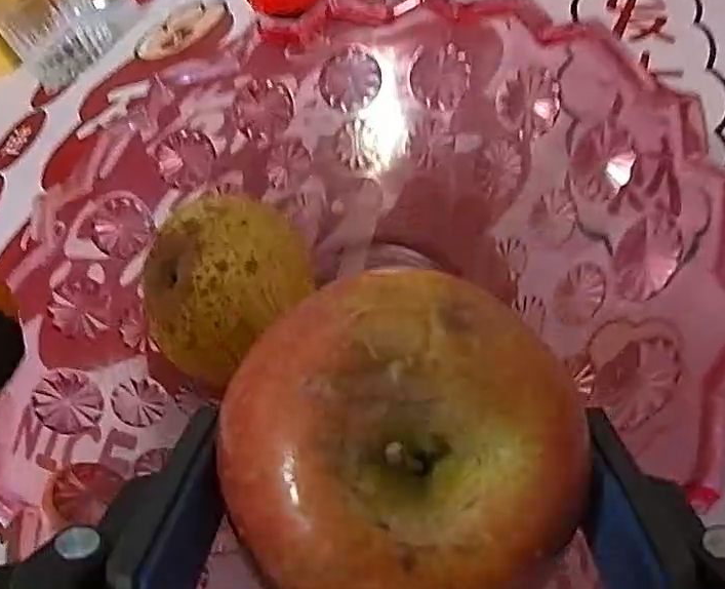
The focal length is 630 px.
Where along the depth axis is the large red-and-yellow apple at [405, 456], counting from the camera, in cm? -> 8.9 centimeters.
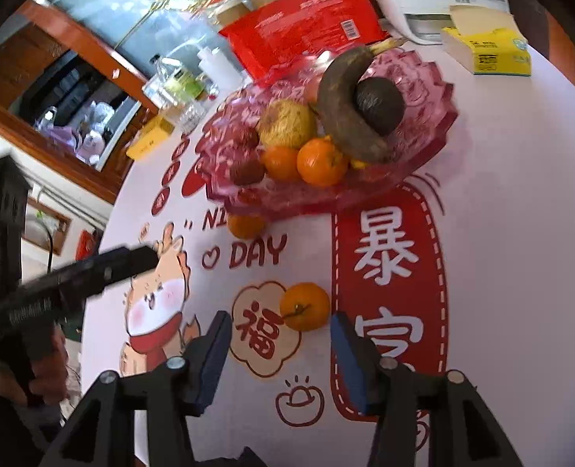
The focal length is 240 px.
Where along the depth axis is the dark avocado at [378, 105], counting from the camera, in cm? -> 18.1 centimeters.
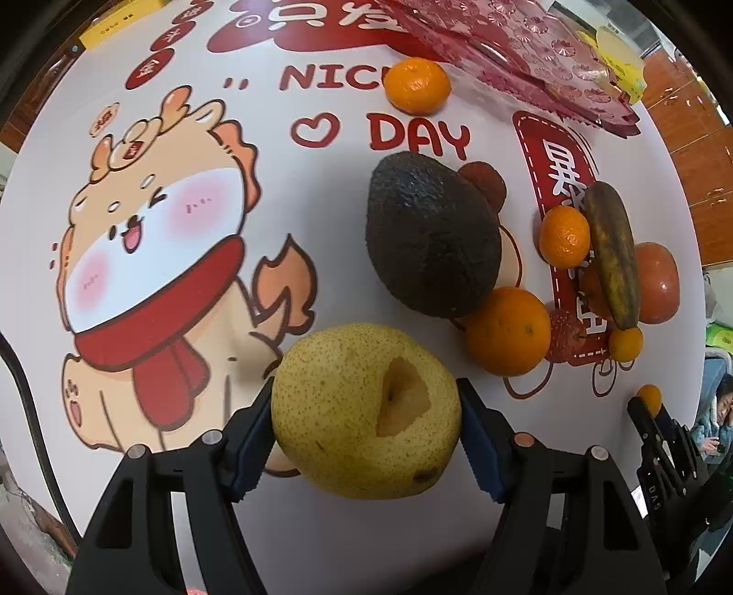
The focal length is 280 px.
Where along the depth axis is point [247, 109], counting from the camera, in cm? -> 13.8 centimeters.
